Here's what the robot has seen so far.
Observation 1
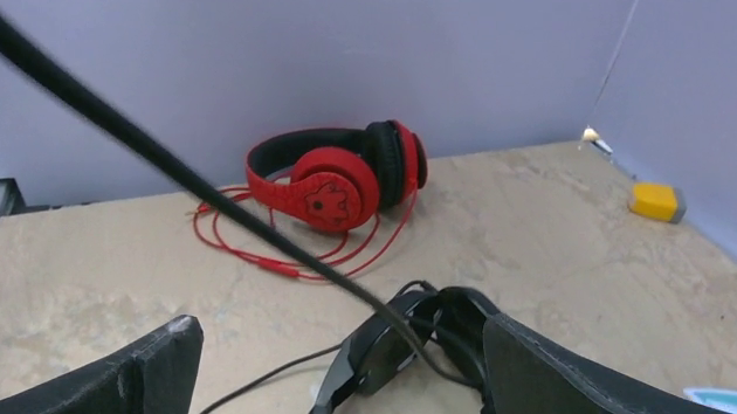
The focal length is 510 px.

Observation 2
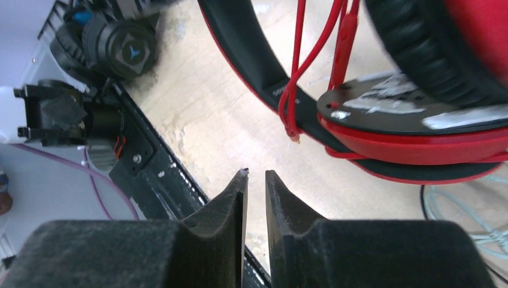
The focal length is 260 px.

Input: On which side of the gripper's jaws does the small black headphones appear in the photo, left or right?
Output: Left.
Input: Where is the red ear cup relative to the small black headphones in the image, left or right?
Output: Right.
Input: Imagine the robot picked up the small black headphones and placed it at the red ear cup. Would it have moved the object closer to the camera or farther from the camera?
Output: Closer.
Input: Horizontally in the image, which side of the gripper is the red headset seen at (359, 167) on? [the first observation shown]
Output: Right.
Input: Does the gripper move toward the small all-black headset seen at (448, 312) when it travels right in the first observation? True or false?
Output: True.
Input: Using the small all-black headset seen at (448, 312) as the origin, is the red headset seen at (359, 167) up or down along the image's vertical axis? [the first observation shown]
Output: Up.
